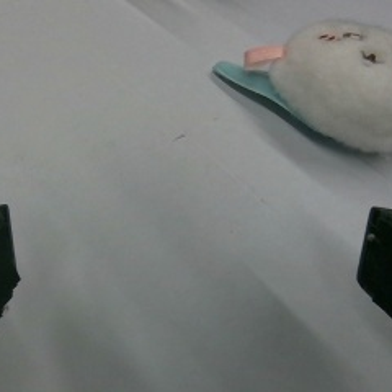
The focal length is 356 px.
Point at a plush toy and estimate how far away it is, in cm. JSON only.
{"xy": [358, 80], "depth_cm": 12.2}
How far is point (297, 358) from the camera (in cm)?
10.7
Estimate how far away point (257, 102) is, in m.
0.159
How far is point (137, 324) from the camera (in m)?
0.110
